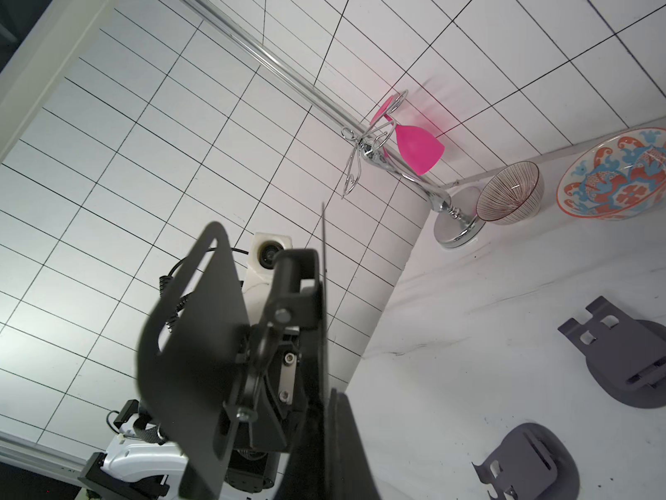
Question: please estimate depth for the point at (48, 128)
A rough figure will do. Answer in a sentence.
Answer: The point at (48, 128) is at a depth of 62 cm.

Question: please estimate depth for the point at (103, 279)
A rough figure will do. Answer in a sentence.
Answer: The point at (103, 279) is at a depth of 65 cm.

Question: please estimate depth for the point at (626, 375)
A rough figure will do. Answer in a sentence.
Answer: The point at (626, 375) is at a depth of 29 cm.

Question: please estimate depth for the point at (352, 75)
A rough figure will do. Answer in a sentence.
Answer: The point at (352, 75) is at a depth of 68 cm.

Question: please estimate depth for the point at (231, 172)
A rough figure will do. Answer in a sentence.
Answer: The point at (231, 172) is at a depth of 74 cm.

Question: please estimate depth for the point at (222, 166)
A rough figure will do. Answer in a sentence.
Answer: The point at (222, 166) is at a depth of 73 cm.

